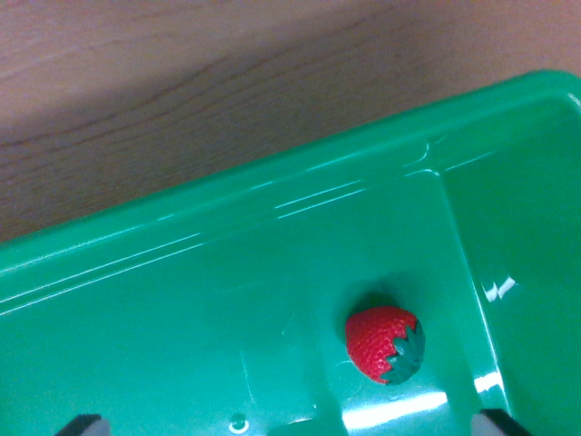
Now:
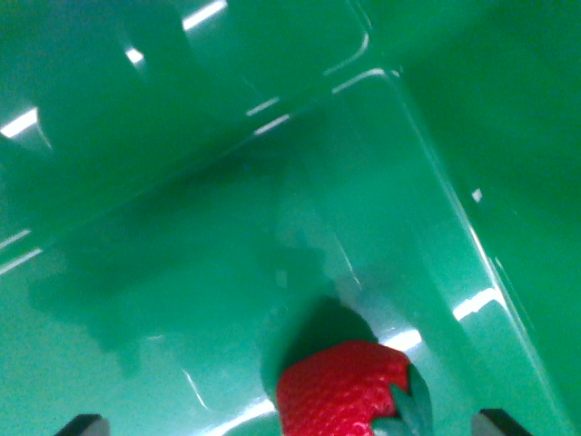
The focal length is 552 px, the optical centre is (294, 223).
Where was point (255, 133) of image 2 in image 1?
[342, 191]
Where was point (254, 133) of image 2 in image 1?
[342, 191]
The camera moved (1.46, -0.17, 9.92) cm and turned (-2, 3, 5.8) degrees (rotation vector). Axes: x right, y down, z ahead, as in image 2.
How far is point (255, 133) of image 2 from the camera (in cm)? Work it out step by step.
In image 1: (342, 191)
Lens distortion: small
With the camera's turn undone = (342, 191) rotated by (2, -3, -5.8) degrees = (309, 169)
Disparity in x = 309 - 255 = 54 px
Pixels from centre = 309 - 294 = 15 px
Depth = (focal length * move right - pixels from centre * move ahead) / disparity = (552 * 1.46 - 15 * 9.92) / 54 = (805.92 - 148.8) / 54 = 657.12 / 54 = 12.2 cm
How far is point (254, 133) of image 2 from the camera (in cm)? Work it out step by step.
In image 1: (342, 191)
Lens distortion: small
With the camera's turn undone = (342, 191) rotated by (2, -3, -5.8) degrees = (309, 169)
Disparity in x = 309 - 254 = 55 px
Pixels from centre = 309 - 294 = 15 px
Depth = (focal length * move right - pixels from centre * move ahead) / disparity = (552 * 1.46 - 15 * 9.92) / 55 = (805.92 - 148.8) / 55 = 657.12 / 55 = 11.9 cm
